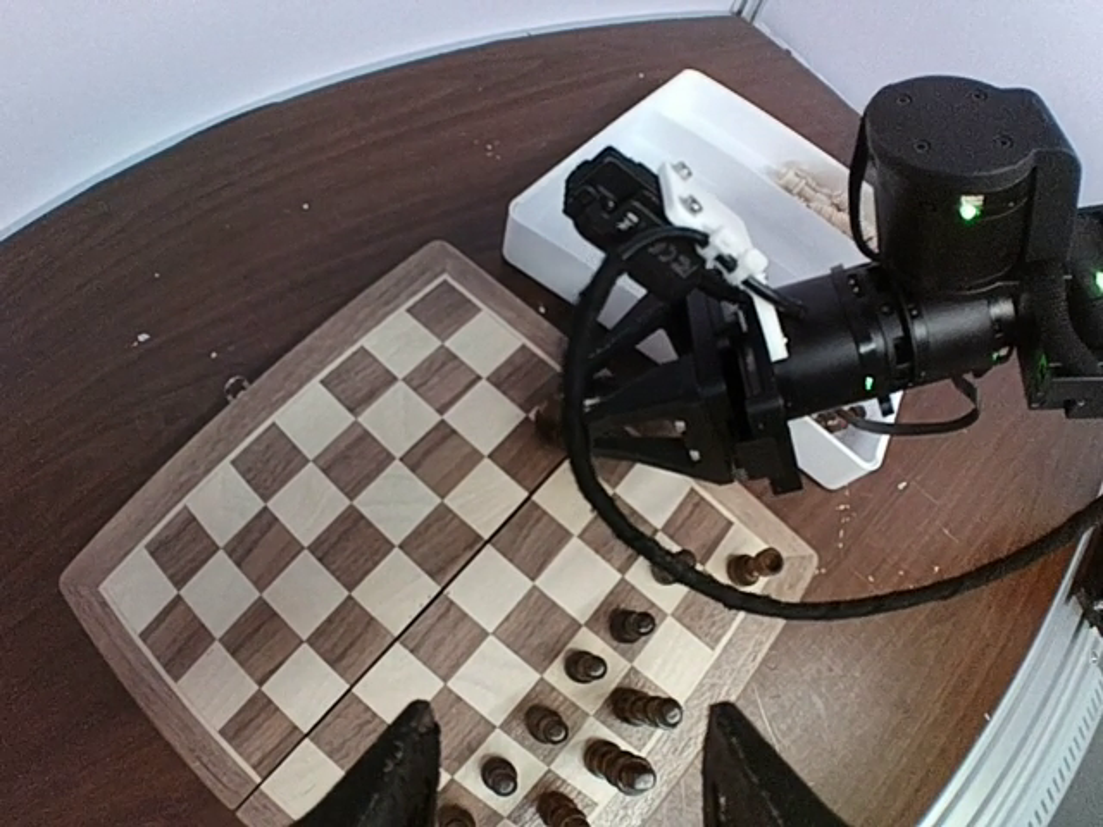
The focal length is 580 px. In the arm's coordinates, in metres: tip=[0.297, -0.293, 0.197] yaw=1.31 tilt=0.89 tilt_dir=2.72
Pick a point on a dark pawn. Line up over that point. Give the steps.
Dark pawn: pixel (638, 707)
Where the gripper would land: (500, 706)
Offset right in the image ≈ 0.059 m
Offset up in the image ≈ 0.000 m
Image right, in the arm's axes = (cos(yaw), sin(yaw)) = (cos(1.31), sin(1.31)) = (0.258, 0.966)
Image up, in the arm's axes = (-sin(yaw), cos(yaw)) = (-0.966, 0.258)
Move = offset right × image right + offset up × image up = 0.059 × (0.258, 0.966) + 0.000 × (-0.966, 0.258) = (0.015, 0.057) m
Target = tip + move = (0.297, -0.293) + (0.015, 0.057) = (0.312, -0.236) m
Length of the move = √(0.015² + 0.057²) = 0.059 m
Lined up to begin with (within 0.02 m)? 0.059 ≥ 0.02, so no
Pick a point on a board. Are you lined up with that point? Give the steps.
Board: pixel (369, 541)
Where the gripper would land: (500, 706)
Offset right in the image ≈ -0.063 m
Offset up in the image ≈ 0.070 m
Image right, in the arm's axes = (cos(yaw), sin(yaw)) = (cos(1.31), sin(1.31)) = (0.258, 0.966)
Image up, in the arm's axes = (-sin(yaw), cos(yaw)) = (-0.966, 0.258)
Move = offset right × image right + offset up × image up = -0.063 × (0.258, 0.966) + 0.070 × (-0.966, 0.258) = (-0.084, -0.043) m
Target = tip + move = (0.297, -0.293) + (-0.084, -0.043) = (0.213, -0.336) m
Length of the move = √((-0.084)² + (-0.043)²) = 0.094 m
Lined up (within 0.02 m)? 0.094 ≥ 0.02, so no
